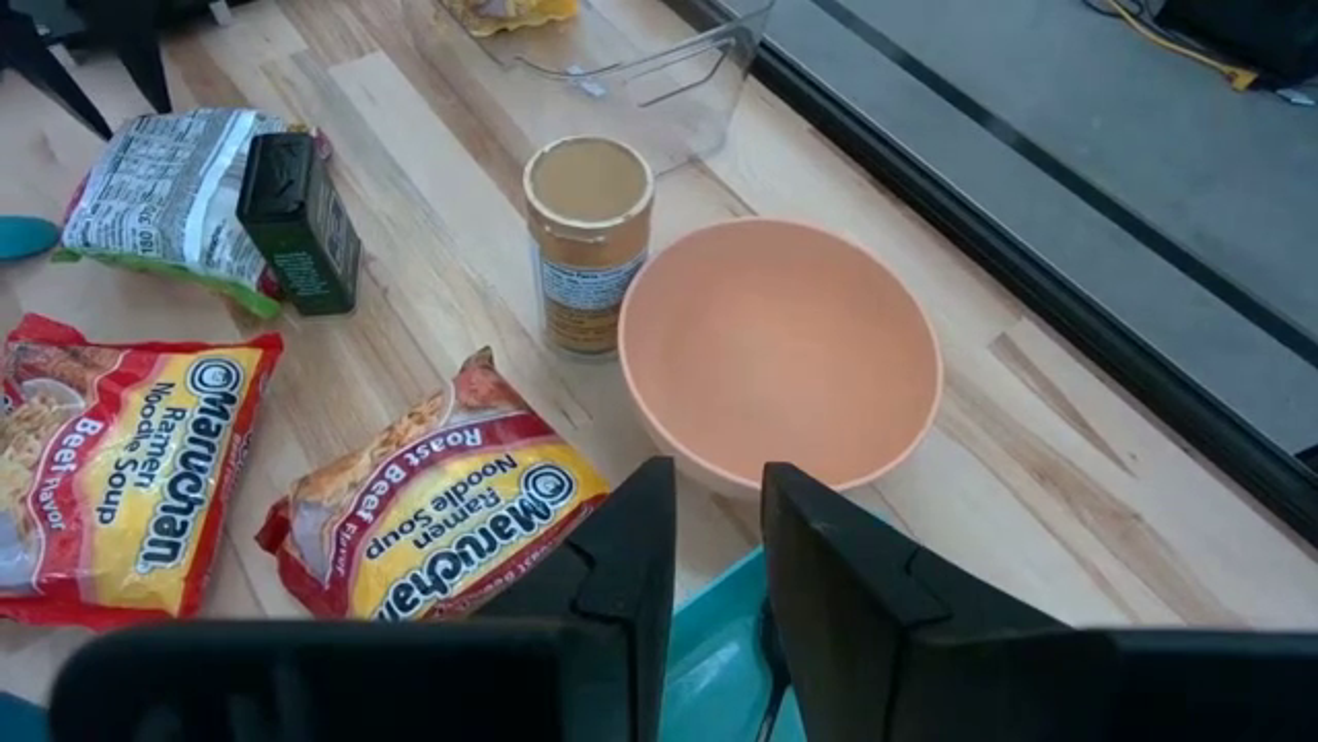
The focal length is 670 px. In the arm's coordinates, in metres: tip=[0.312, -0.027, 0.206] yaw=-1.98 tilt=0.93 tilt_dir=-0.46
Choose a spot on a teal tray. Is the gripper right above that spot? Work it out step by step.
Teal tray: pixel (715, 687)
Where the gripper would land: (650, 685)
Offset right in the picture ≈ 0.028 m
Offset up in the picture ≈ -0.002 m
Picture right, in the arm's axes = (cos(yaw), sin(yaw)) = (cos(-1.98), sin(-1.98)) = (-0.398, -0.917)
Picture up, in the arm's axes = (-sin(yaw), cos(yaw)) = (0.917, -0.398)
Move = offset right * picture right + offset up * picture up = 0.028 * (-0.398, -0.917) + (-0.002) * (0.917, -0.398) = (-0.013, -0.025) m
New position = tip + move = (0.312, -0.027) + (-0.013, -0.025) = (0.299, -0.052) m
Distance to move = sqrt((-0.013)^2 + (-0.025)^2) = 0.028 m
Lined up (within 0.02 m)? 0.028 >= 0.02, so no
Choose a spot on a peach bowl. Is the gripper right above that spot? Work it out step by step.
Peach bowl: pixel (779, 357)
Where the gripper would land: (650, 685)
Offset right in the picture ≈ 0.068 m
Offset up in the picture ≈ 0.164 m
Picture right, in the arm's axes = (cos(yaw), sin(yaw)) = (cos(-1.98), sin(-1.98)) = (-0.398, -0.917)
Picture up, in the arm's axes = (-sin(yaw), cos(yaw)) = (0.917, -0.398)
Move = offset right * picture right + offset up * picture up = 0.068 * (-0.398, -0.917) + 0.164 * (0.917, -0.398) = (0.123, -0.128) m
New position = tip + move = (0.312, -0.027) + (0.123, -0.128) = (0.435, -0.155) m
Distance to move = sqrt(0.123^2 + (-0.128)^2) = 0.178 m
Lined up (within 0.02 m)? 0.178 >= 0.02, so no
